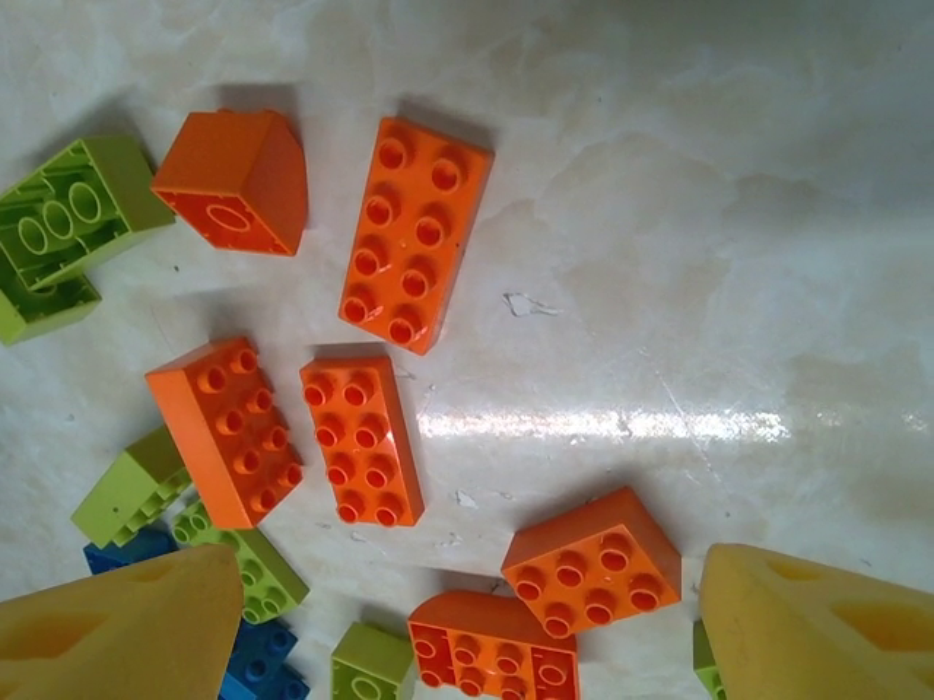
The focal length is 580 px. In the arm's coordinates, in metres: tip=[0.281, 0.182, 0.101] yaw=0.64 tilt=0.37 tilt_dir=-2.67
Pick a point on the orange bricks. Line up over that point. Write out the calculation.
Orange bricks: at (416, 234)
Going straight down, the gripper lands at: (578, 364)
Offset right in the image: about -0.046 m
Offset up in the image: about 0.039 m
Image right, in the arm's axes = (cos(yaw), sin(yaw)) = (cos(0.64), sin(0.64)) = (0.802, 0.597)
Image up, in the arm's axes = (-sin(yaw), cos(yaw)) = (-0.597, 0.802)
Move = offset right * image right + offset up * image up = -0.046 * (0.802, 0.597) + 0.039 * (-0.597, 0.802) = (-0.060, 0.004) m
New position = tip + move = (0.281, 0.182) + (-0.060, 0.004) = (0.221, 0.186) m
Distance to move = sqrt((-0.060)^2 + 0.004^2) = 0.060 m
Already lined up (within 0.02 m)? 0.060 >= 0.02, so no
